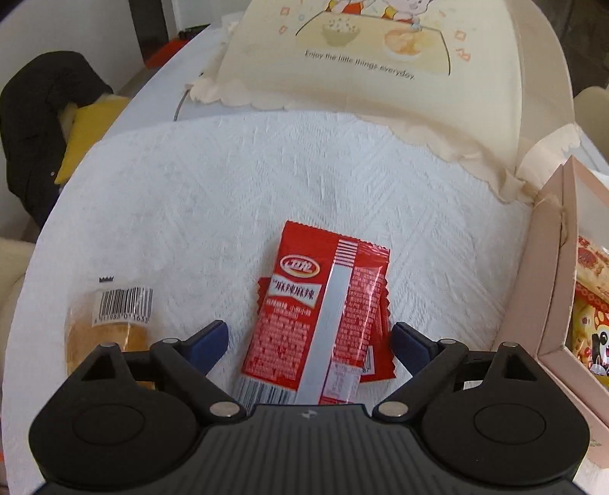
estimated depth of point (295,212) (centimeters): 19.5
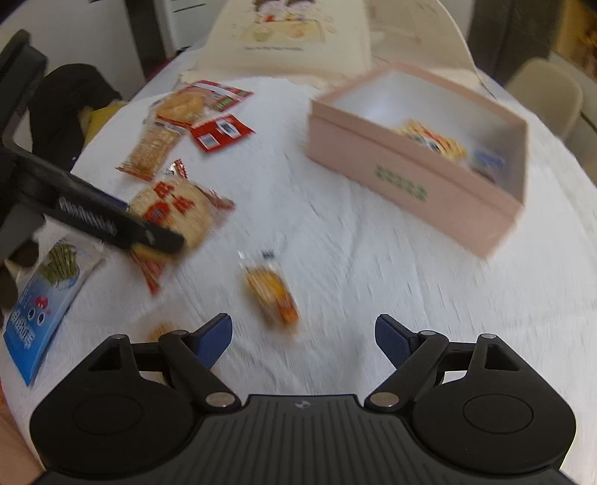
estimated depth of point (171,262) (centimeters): 20.7
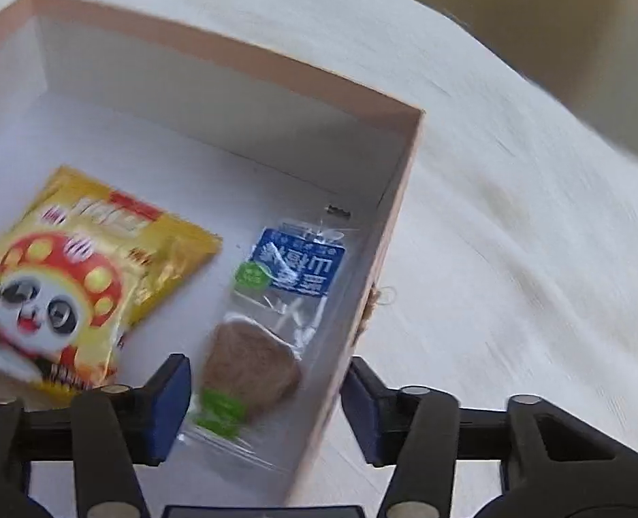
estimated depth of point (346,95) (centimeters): 19.2
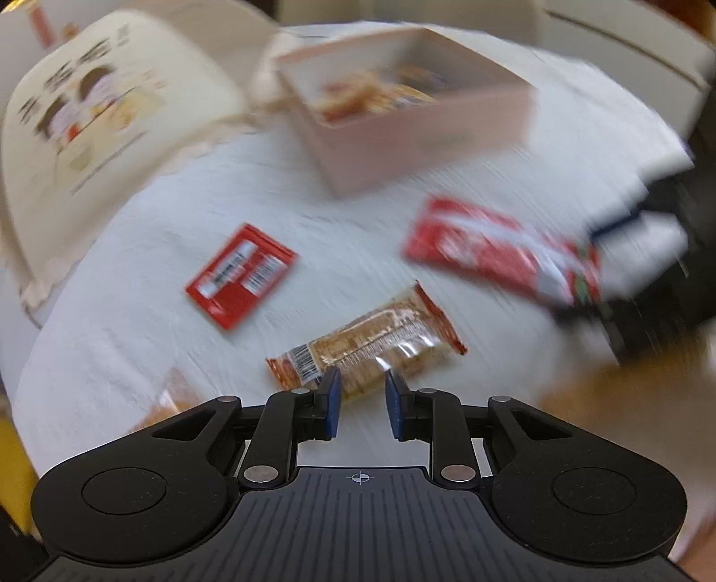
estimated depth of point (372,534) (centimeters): 4.6
